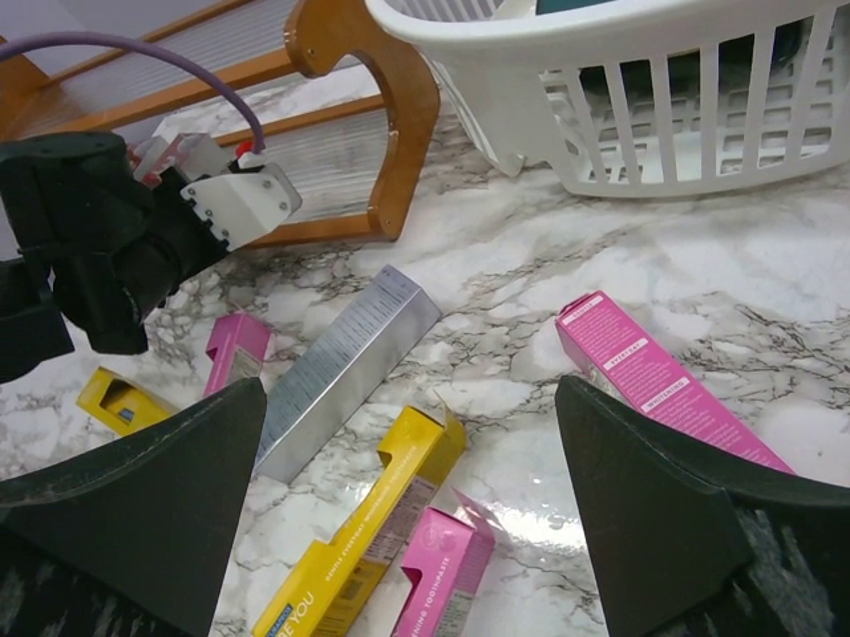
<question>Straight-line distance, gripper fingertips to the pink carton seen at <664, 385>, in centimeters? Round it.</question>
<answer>17 cm.</answer>
